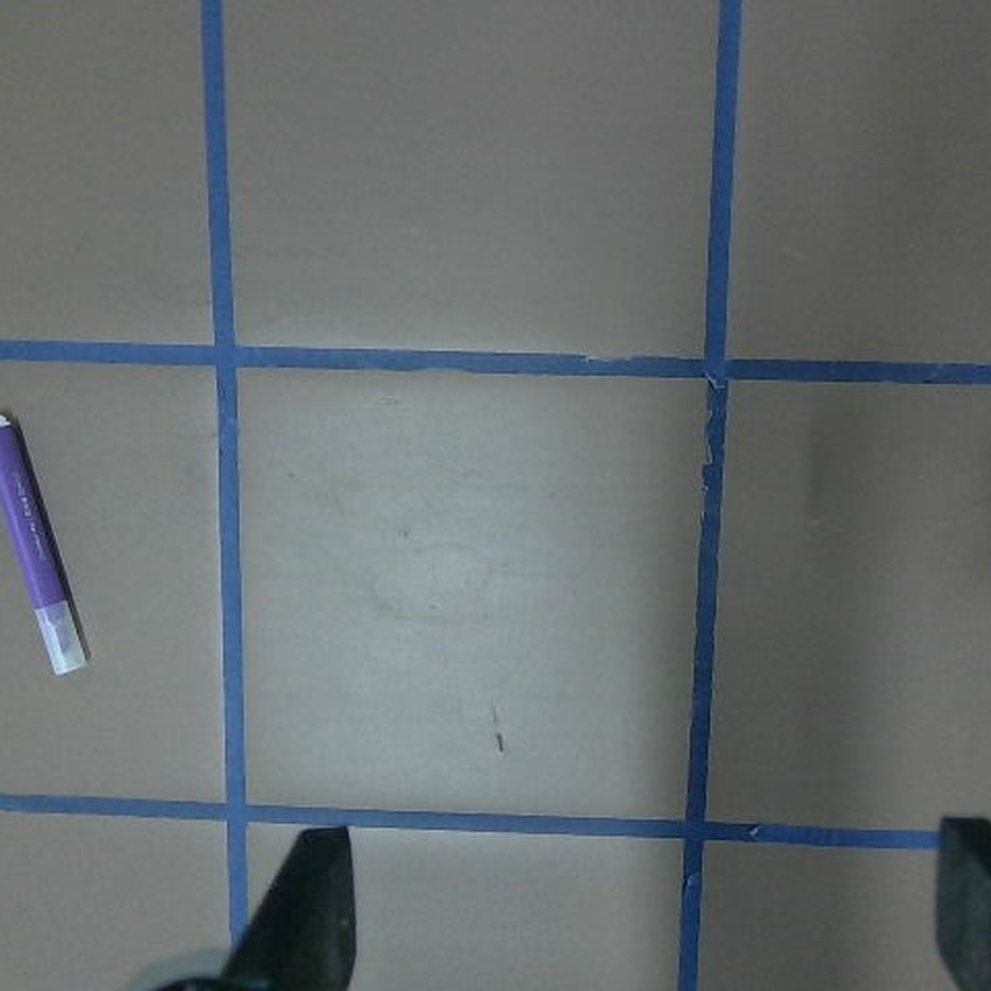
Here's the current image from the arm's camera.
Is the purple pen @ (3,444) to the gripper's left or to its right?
left
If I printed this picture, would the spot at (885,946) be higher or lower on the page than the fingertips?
lower
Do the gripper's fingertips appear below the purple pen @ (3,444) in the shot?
yes
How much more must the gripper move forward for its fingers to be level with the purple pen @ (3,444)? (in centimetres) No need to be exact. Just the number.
32
